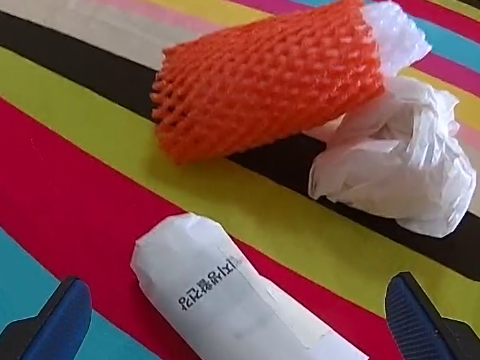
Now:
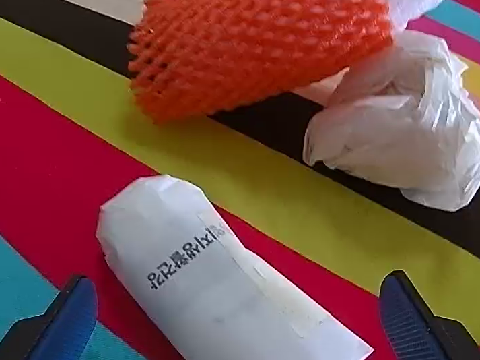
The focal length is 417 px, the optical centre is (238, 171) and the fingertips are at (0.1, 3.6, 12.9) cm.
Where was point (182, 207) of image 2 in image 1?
[206, 241]
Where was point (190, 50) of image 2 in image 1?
[207, 100]
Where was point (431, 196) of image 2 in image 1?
[423, 224]
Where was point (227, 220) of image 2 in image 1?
[243, 250]
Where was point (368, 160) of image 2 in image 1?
[365, 194]
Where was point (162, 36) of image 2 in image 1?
[182, 87]
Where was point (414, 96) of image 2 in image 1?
[403, 139]
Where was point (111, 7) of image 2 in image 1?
[129, 49]
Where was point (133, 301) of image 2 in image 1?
[165, 320]
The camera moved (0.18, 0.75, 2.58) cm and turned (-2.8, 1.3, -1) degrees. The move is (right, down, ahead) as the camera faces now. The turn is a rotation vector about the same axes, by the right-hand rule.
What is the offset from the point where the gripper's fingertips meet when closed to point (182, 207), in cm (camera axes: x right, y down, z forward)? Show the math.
Match in image 1: (206, 241)
Lens distortion: small
Corrected for the turn = (206, 241) rotated by (2.8, -1.3, 1) degrees = (196, 220)
Disparity in x = 196 - 182 = 14 px
Pixels from centre = 196 - 238 = -42 px
Depth = (focal length * move right - pixels from centre * move ahead) / disparity = (417 * 0.18 - (-42) * 2.58) / 14 = (75.06 - (-108.36)) / 14 = 183.42 / 14 = 13.1 cm
Right of the camera = (x - centre x) * depth / focal length = (182 - 238) * 13.1 / 417 = -1.8 cm
Down from the camera = (y - centre y) * depth / focal length = (207 - 171) * 13.1 / 417 = 1.1 cm
Offset = (right, down, depth) - fingertips = (-1.8, 1.1, 13.1) - (0.1, 3.6, 12.9) = (-1.9, -2.5, 0.2) cm
Is that point where the fingertips would close? no
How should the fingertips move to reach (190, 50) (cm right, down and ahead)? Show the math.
Match in image 1: (207, 100)
Lens distortion: too large to triangulate
Depth: about 17.1 cm
Right of the camera: about -2.1 cm
Down from the camera: about -5.2 cm
Offset = (right, down, depth) - fingertips = (-2.1, -5.2, 17.1) - (0.1, 3.6, 12.9) = (-2.2, -8.8, 4.2) cm
Is that point where the fingertips would close? no
